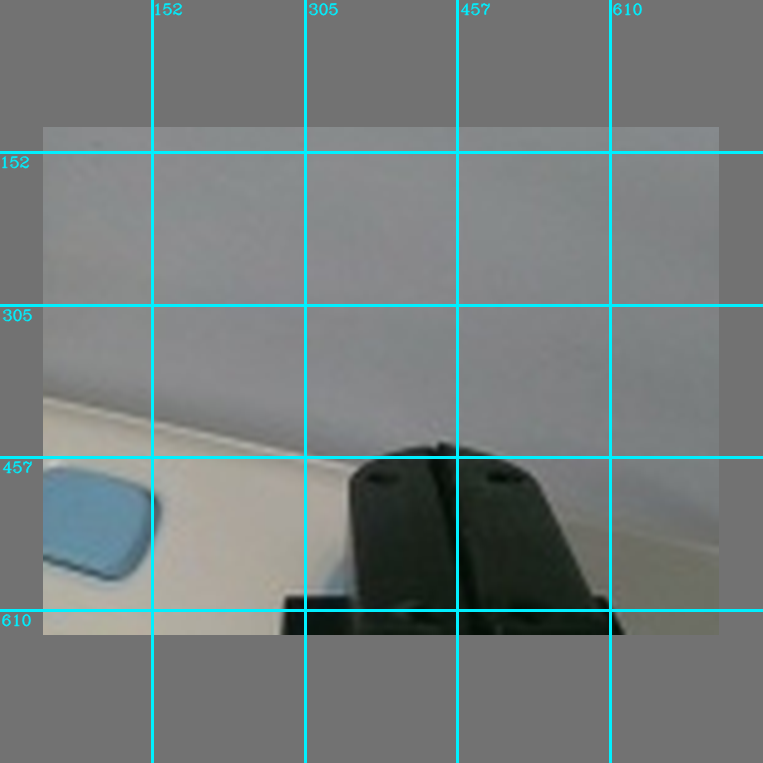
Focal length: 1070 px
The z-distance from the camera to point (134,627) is twelve centimetres.
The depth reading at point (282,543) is twelve centimetres.
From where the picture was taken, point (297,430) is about sixteen centimetres away.
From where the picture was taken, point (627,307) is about sixteen centimetres away.
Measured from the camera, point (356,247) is seventeen centimetres away.
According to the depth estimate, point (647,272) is sixteen centimetres from the camera.
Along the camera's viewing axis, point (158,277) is eighteen centimetres out.
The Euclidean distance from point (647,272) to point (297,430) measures six centimetres.
